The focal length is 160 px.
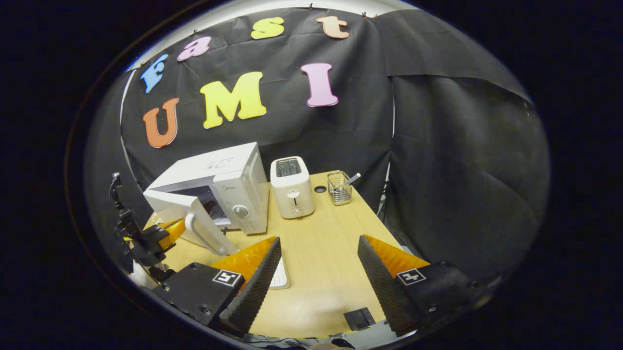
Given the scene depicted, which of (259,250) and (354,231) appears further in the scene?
(354,231)

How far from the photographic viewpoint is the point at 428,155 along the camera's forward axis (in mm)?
618

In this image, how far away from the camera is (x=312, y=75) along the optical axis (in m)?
0.656

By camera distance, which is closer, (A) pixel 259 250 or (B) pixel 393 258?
(B) pixel 393 258

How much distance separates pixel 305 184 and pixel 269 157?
0.459m

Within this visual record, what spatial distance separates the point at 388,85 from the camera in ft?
2.314

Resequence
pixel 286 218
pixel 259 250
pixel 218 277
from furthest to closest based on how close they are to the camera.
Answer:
pixel 286 218, pixel 259 250, pixel 218 277

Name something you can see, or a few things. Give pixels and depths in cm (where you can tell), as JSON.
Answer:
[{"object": "small black square", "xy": [359, 318]}, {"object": "white toaster", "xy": [292, 187], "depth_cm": 46.8}, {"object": "microwave", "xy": [218, 187], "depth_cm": 34.3}, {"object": "wire utensil holder", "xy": [339, 187]}]

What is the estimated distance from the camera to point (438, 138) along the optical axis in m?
0.530

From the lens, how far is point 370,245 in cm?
11.3

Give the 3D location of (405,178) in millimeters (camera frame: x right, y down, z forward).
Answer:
(571, -3, 846)

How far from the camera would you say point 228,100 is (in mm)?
649

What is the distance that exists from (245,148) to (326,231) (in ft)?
1.464

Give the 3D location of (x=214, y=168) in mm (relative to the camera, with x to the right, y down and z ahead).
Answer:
(-289, -32, 390)

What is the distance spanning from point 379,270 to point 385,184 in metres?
1.110

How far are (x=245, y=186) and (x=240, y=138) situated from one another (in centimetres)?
53.1

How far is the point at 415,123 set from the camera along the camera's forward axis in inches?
25.15

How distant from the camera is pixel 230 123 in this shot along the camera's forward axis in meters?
0.710
